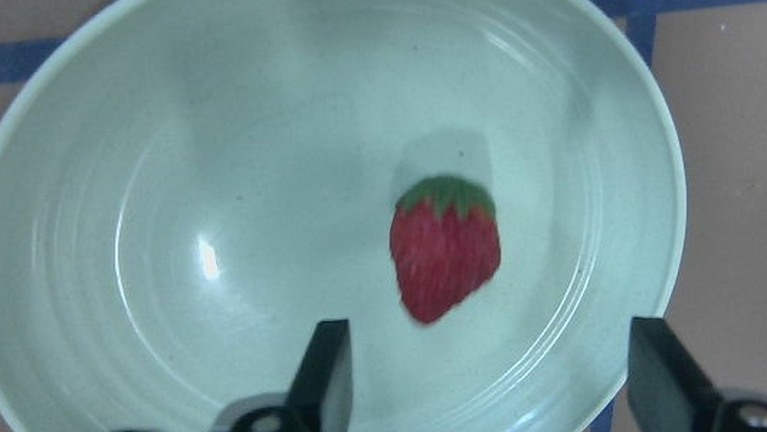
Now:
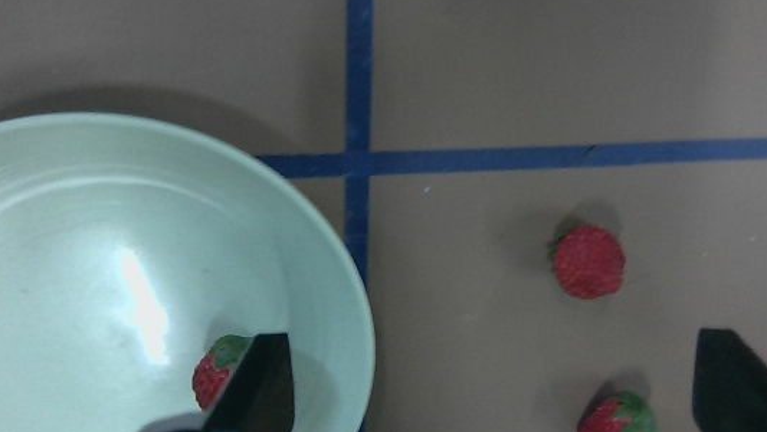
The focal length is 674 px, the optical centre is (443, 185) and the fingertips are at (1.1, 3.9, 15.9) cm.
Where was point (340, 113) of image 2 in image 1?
out of view
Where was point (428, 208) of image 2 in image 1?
[723, 51]
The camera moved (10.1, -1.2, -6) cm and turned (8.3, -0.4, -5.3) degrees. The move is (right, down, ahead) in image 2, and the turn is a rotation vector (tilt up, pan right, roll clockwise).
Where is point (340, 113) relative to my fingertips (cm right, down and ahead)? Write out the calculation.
In image 1: out of view, so can't triangulate
Depth ≈ 26.1 cm
Right of the camera = (x - centre x) * depth / focal length = (340 - 443) * 26.1 / 674 = -4.0 cm
Down from the camera = (y - centre y) * depth / focal length = (113 - 185) * 26.1 / 674 = -2.8 cm
Offset = (right, down, depth) - fingertips = (-4.0, -2.8, 26.1) - (1.1, 3.9, 15.9) = (-5.1, -6.7, 10.2) cm
Would closing now pinch that exact spot? no
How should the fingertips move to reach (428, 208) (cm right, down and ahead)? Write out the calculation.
In image 1: (723, 51)
Lens distortion: small
Corrected for the turn = (723, 51) rotated by (-8.3, 0.4, 5.3) degrees = (731, 176)
Parallax in x = 731 - 428 = 303 px
Pixels from centre = 731 - 443 = 288 px
Depth = (focal length * move right - pixels from centre * move ahead) / parallax = (674 * 10.1 - 288 * (-6)) / 303 = (6807.4 - (-1728)) / 303 = 8535.4 / 303 = 28.2 cm
Right of the camera = (x - centre x) * depth / focal length = (428 - 443) * 28.2 / 674 = -0.6 cm
Down from the camera = (y - centre y) * depth / focal length = (208 - 185) * 28.2 / 674 = 1.0 cm
Offset = (right, down, depth) - fingertips = (-0.6, 1.0, 28.2) - (1.1, 3.9, 15.9) = (-1.7, -2.9, 12.3) cm
Would closing now pinch that exact spot? no
